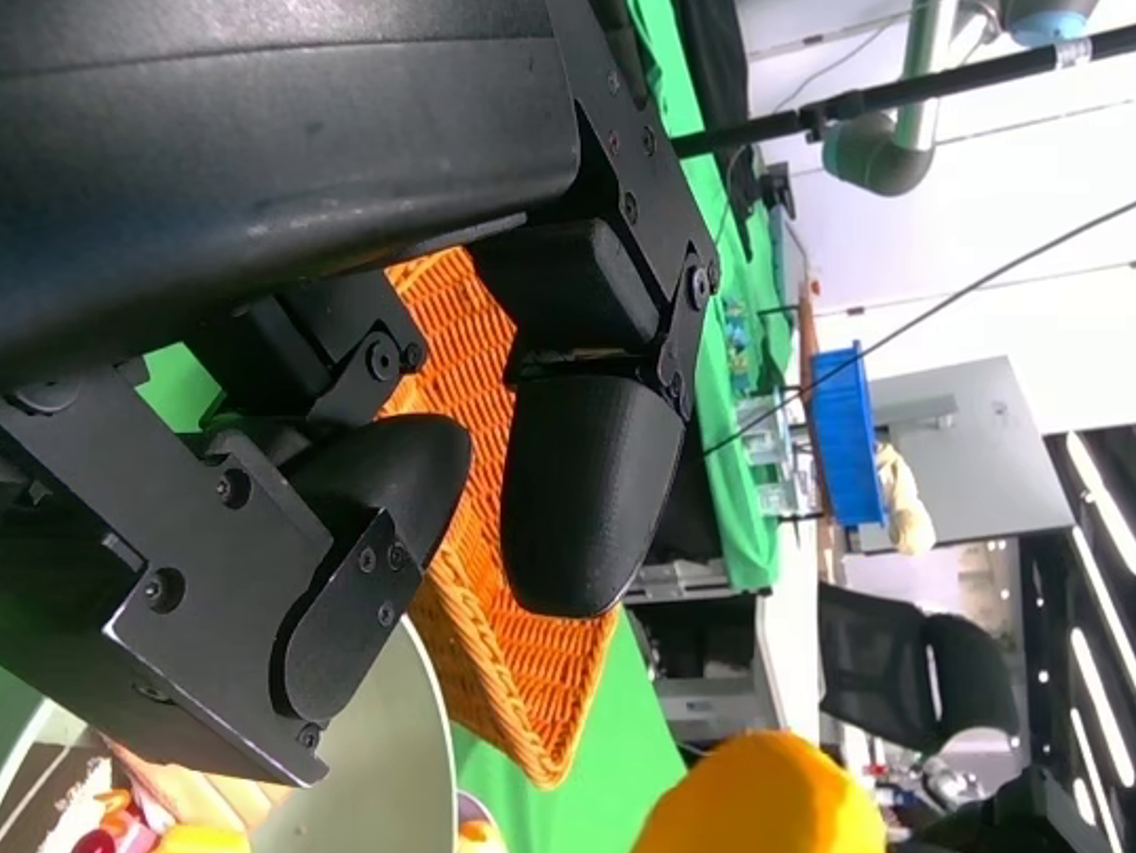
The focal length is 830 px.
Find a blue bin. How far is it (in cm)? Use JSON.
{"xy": [841, 404], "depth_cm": 118.5}
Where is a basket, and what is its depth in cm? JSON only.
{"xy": [507, 689], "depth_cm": 41.3}
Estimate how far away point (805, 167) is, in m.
2.081
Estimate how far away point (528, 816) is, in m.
0.577
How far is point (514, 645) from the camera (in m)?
0.543
